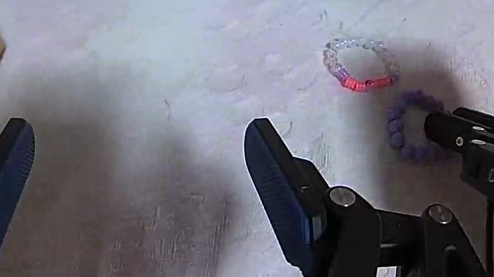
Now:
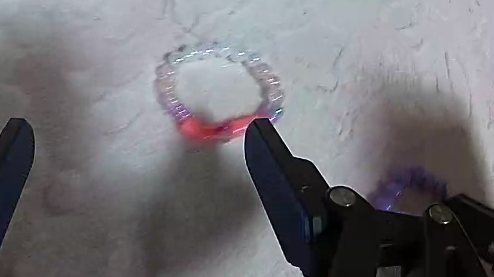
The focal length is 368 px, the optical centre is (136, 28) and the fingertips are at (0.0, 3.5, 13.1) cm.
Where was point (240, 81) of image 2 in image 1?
[373, 60]
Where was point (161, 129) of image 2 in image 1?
[332, 86]
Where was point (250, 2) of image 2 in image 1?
[370, 14]
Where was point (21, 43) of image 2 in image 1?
[227, 39]
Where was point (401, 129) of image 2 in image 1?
[472, 95]
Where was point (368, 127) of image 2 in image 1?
[450, 90]
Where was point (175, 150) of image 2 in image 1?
[344, 98]
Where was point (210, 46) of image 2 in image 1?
[352, 39]
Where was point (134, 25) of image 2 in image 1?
[301, 28]
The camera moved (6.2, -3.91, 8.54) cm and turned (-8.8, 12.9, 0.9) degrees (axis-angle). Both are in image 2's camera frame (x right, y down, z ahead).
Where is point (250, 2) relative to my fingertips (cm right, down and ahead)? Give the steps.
Same point in image 1: (370, 14)
Lens distortion: significant, but it mostly cancels in the depth
Without the rotation = (370, 14) rotated by (8.8, -12.9, -0.9) degrees = (269, -42)
Parallax in y = -42 - 2 = -44 px
Pixels from centre = -42 - 28 = -70 px
Depth = (focal length × move down - pixels from centre × move ahead) / parallax = (368 × (-3.91) - (-70) × 8.54) / (-44) = (-1438.88 - (-597.8)) / (-44) = -841.08 / (-44) = 19.1 cm
Right of the camera ≈ 6.1 cm
Down from the camera ≈ -1.4 cm
From the fingertips = (right, down, depth) - fingertips = (6.1, -1.4, 19.1) - (0.0, 3.5, 13.1) = (6.1, -4.9, 6.0) cm
Is that point where the fingertips would close? no
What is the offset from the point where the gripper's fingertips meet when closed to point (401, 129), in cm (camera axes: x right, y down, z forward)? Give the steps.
Same point in image 1: (472, 95)
Lens distortion: significant, but it mostly cancels in the depth
Without the rotation = (472, 95) rotated by (8.8, -12.9, -0.9) degrees = (341, 28)
Parallax in y = 28 - 129 = -101 px
Pixels from centre = 28 - 28 = 0 px
Depth = (focal length × move down - pixels from centre × move ahead) / parallax = (368 × (-3.91) - 0 × 8.54) / (-101) = (-1438.88 - 0) / (-101) = -1438.88 / (-101) = 14.2 cm
Right of the camera ≈ 13.1 cm
Down from the camera ≈ 5.1 cm
From the fingertips = (right, down, depth) - fingertips = (13.1, 5.1, 14.2) - (0.0, 3.5, 13.1) = (13.1, 1.6, 1.1) cm
Is that point where the fingertips would close? no
